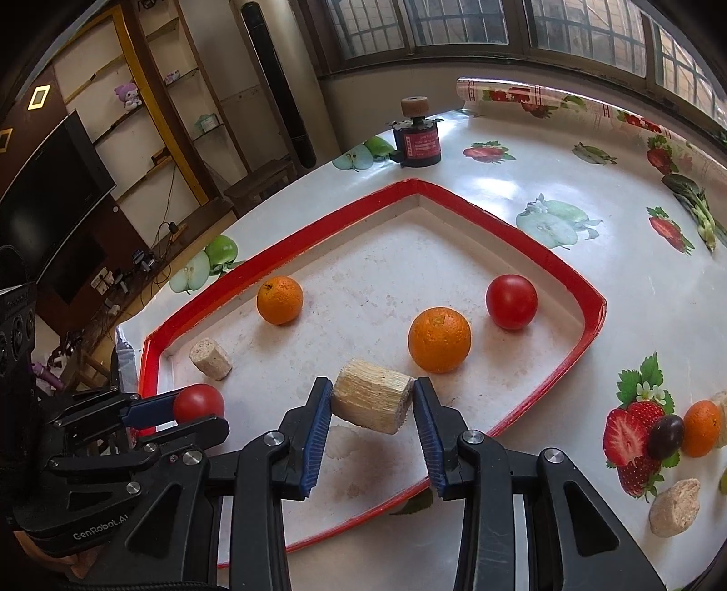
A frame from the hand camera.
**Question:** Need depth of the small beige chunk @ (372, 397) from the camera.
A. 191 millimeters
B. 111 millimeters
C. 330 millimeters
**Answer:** B. 111 millimeters

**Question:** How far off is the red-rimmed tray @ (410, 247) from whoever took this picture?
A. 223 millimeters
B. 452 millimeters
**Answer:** A. 223 millimeters

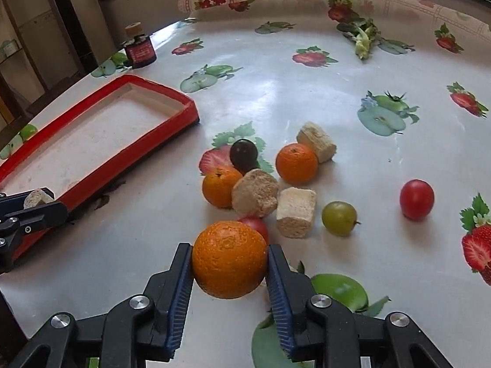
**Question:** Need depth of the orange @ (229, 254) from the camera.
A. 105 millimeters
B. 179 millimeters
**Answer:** A. 105 millimeters

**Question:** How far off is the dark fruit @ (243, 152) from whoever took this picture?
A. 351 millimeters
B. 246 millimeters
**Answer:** B. 246 millimeters

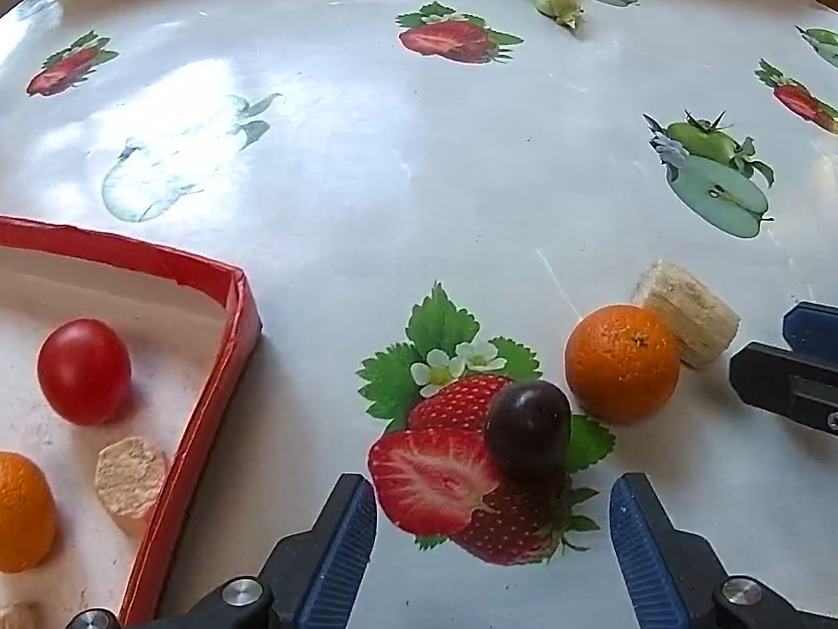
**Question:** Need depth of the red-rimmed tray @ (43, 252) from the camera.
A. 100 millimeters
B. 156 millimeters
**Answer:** B. 156 millimeters

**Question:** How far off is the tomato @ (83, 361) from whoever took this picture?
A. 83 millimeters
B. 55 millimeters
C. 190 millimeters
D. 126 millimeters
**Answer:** D. 126 millimeters

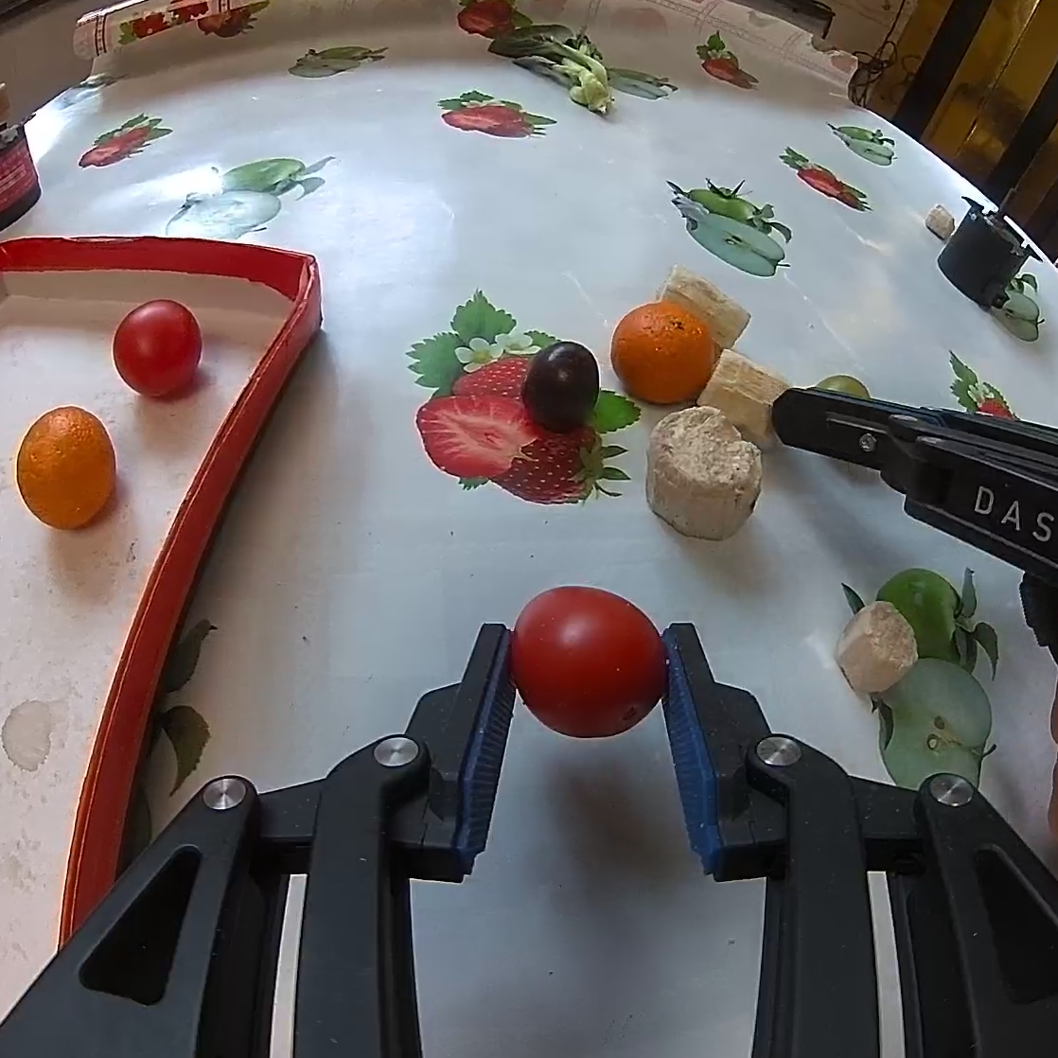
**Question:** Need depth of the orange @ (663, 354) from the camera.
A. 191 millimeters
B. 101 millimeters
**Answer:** A. 191 millimeters

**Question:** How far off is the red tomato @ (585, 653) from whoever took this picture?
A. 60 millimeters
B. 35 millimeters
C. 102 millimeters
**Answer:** C. 102 millimeters

